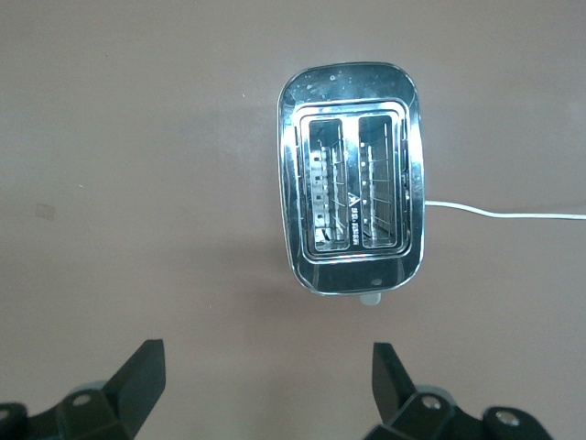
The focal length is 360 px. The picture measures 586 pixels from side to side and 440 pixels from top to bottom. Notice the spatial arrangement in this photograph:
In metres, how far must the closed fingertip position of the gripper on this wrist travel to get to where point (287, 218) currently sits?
0.230

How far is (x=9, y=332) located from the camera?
588 millimetres

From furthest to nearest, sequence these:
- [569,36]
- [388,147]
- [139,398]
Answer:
[569,36] → [388,147] → [139,398]

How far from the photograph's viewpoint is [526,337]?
0.597 m

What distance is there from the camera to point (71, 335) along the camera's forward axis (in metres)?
0.590

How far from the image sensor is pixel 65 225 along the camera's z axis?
56.5 cm

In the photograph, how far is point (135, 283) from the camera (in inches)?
22.79

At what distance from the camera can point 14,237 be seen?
1.861 ft

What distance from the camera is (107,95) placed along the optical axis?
0.541 m

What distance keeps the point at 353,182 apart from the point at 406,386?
0.285 m

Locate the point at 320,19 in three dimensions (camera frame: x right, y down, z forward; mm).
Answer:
(39, -304, 530)

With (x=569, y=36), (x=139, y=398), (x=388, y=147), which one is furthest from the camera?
(x=569, y=36)

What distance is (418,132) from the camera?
0.372m

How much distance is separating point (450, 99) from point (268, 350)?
498mm

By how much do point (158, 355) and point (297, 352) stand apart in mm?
486

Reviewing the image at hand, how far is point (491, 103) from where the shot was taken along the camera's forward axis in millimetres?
546

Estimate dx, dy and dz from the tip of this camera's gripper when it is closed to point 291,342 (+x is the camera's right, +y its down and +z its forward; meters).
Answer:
(0.005, 0.143, 0.431)

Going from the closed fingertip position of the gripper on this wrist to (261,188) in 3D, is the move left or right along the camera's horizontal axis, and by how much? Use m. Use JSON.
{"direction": "left", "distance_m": 0.043}

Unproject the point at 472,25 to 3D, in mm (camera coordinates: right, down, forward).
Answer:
(268, -297, 531)

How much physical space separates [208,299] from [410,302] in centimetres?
33.5

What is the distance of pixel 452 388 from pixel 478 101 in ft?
1.572

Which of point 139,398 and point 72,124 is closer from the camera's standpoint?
point 139,398

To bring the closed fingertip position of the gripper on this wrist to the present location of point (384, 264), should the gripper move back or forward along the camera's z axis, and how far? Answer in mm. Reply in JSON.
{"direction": "forward", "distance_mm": 224}

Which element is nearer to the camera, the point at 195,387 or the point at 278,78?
the point at 278,78

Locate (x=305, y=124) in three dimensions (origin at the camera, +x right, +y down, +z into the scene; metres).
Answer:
(0.011, -0.102, 0.373)

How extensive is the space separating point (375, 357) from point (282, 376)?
0.502 metres

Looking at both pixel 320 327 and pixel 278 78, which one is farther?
pixel 320 327
